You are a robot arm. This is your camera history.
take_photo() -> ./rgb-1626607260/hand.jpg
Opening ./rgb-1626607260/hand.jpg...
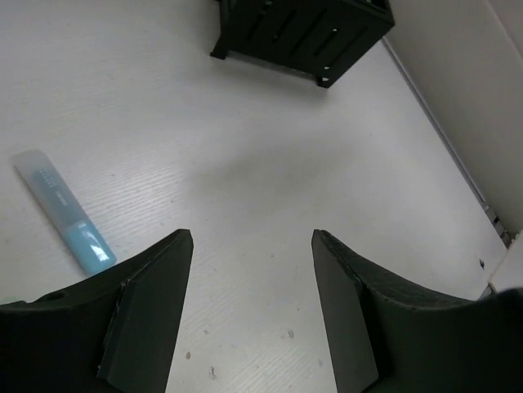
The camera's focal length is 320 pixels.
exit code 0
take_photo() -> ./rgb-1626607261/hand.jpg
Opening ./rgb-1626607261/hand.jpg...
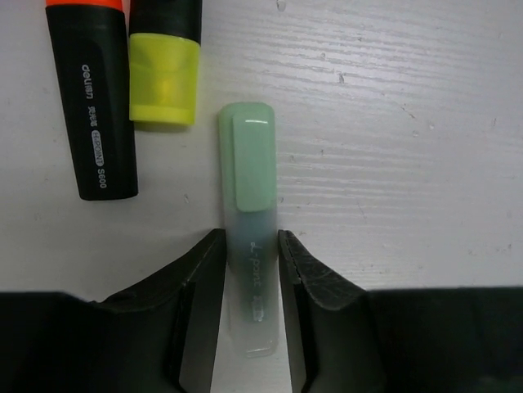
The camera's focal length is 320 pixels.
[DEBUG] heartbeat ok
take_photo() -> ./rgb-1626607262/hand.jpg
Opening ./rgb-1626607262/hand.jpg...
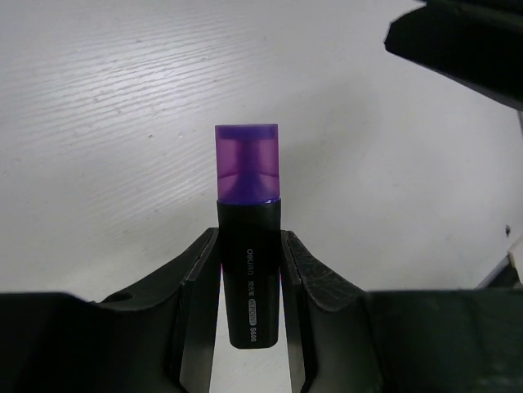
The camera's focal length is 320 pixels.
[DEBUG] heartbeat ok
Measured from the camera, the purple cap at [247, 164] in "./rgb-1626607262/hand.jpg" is 12.7 cm away.
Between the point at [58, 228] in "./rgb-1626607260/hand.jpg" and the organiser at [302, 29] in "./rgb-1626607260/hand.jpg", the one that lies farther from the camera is the organiser at [302, 29] in "./rgb-1626607260/hand.jpg".
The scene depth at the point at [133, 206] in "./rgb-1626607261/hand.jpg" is 14.3 cm.
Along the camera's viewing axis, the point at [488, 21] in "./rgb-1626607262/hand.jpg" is 12.8 cm out.
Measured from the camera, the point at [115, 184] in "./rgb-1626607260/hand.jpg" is 29.7 cm away.
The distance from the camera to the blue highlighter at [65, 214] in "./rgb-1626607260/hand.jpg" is 25.8 cm.
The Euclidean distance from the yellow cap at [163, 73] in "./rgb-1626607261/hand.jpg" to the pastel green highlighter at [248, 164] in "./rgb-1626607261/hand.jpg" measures 4.8 cm.
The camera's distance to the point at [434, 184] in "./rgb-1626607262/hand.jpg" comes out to 36.1 cm.
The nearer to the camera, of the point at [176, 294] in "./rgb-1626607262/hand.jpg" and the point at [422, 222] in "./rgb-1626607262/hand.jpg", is the point at [176, 294] in "./rgb-1626607262/hand.jpg".
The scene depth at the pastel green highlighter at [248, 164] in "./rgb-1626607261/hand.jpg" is 13.7 cm.
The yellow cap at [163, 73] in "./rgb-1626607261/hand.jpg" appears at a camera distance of 12.2 cm.
